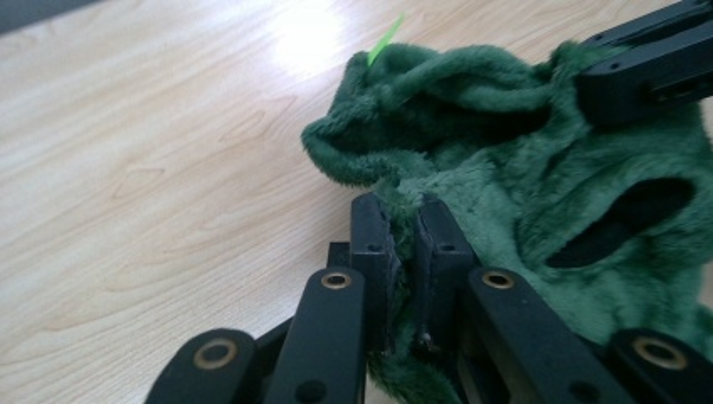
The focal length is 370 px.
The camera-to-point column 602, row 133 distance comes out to 12.0 cm.
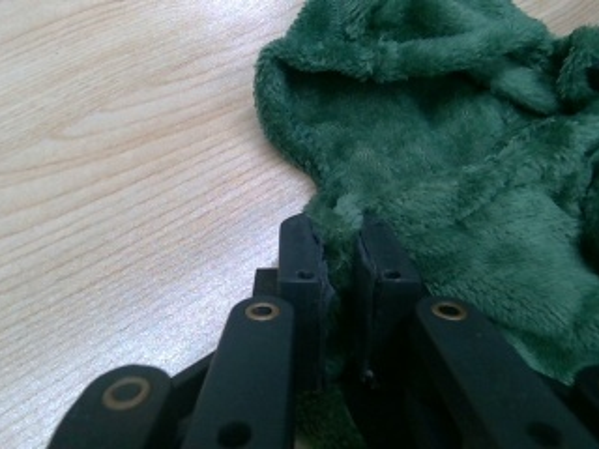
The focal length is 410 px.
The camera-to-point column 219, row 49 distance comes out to 13.7 cm.
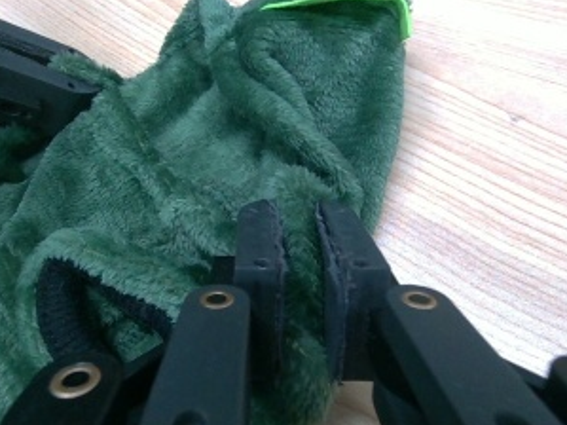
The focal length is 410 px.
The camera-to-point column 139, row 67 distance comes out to 16.8 cm.
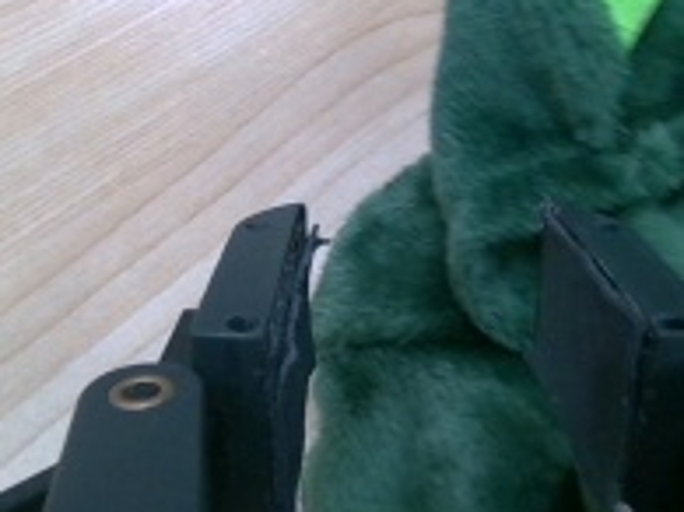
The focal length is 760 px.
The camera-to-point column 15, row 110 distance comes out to 20.9 cm.
